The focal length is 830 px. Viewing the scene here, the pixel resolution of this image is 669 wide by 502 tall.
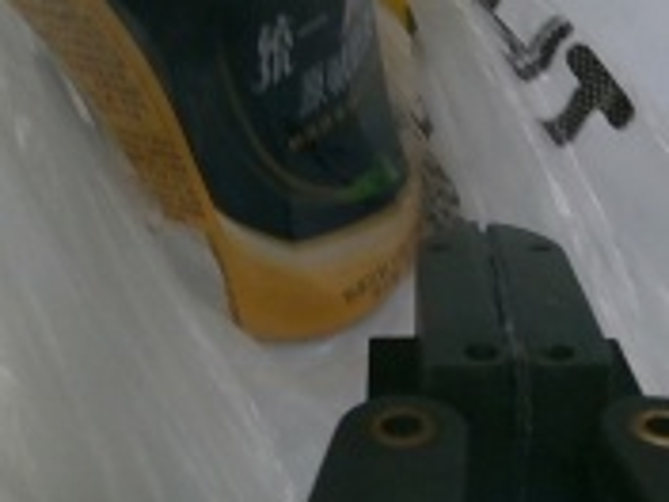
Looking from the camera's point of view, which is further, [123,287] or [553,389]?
[123,287]

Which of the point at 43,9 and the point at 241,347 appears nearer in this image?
the point at 43,9

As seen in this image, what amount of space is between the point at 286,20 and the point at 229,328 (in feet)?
0.296

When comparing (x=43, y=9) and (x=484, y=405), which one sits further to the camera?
(x=43, y=9)

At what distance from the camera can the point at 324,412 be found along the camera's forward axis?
0.559ft

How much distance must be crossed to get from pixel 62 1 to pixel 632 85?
150 mm

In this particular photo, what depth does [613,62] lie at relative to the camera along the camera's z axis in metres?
0.208

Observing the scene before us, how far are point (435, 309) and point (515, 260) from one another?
0.018 meters

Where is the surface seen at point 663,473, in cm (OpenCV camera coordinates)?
(2.7, 1.8, 6.4)

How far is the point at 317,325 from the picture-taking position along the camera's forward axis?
166 millimetres

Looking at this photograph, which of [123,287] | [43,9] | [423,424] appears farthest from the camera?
[123,287]

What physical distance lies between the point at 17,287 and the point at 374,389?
13.4cm

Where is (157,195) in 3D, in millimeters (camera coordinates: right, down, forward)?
(-29, -9, 141)

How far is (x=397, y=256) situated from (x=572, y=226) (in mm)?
42

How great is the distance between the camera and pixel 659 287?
0.174m

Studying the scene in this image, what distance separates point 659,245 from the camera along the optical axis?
178mm

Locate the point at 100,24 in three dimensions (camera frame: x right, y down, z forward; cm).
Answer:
(-2.8, -2.7, 10.1)

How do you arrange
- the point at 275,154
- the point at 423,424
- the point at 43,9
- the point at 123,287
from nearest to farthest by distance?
the point at 423,424 → the point at 43,9 → the point at 275,154 → the point at 123,287

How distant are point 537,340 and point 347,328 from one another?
0.090 metres

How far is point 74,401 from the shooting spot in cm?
18.3

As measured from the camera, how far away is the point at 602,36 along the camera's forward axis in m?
0.214

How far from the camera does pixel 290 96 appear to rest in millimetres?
119

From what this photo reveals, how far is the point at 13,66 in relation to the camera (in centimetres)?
22.4
